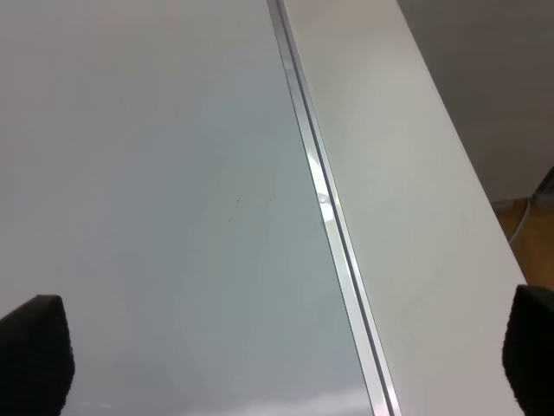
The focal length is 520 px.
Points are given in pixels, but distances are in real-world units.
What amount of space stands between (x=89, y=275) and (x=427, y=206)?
0.846ft

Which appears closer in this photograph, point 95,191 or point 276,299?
point 276,299

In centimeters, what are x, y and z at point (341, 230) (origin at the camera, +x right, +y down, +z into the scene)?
(5.1, 1.4, 39.7)

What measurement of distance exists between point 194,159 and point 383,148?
161 mm

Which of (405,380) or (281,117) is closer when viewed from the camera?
(405,380)

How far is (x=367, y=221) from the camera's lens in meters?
0.401

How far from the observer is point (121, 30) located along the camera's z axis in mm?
542

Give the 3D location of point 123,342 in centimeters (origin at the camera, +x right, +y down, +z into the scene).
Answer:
(-9.9, 8.6, 34.2)

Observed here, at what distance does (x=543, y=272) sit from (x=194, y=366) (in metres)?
0.990

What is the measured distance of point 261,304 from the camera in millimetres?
359

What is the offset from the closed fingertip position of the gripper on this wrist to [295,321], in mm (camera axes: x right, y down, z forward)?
(9, 44, 231)

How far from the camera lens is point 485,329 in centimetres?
34.9

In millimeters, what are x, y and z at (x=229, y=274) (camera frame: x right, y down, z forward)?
(-32, 45, 373)

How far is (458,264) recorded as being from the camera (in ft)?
1.244

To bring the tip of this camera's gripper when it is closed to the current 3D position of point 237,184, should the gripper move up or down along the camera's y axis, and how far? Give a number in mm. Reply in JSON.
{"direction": "up", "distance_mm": 53}

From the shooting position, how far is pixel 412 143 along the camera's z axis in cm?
45.0

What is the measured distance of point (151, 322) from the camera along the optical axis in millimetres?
351

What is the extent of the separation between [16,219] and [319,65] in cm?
30.3

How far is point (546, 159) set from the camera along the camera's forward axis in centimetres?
103.6

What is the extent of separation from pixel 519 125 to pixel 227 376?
80.7 centimetres

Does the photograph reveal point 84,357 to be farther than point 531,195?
No

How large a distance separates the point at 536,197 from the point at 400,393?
3.168 feet

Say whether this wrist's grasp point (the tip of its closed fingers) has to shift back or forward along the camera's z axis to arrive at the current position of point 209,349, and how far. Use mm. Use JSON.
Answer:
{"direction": "forward", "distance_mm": 220}

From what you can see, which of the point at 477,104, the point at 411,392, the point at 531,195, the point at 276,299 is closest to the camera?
the point at 411,392

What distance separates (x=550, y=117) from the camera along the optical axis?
92.5cm

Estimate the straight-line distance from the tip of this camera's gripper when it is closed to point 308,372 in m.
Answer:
0.224

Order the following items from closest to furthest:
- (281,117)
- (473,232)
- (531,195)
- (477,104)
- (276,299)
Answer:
(276,299), (473,232), (281,117), (477,104), (531,195)
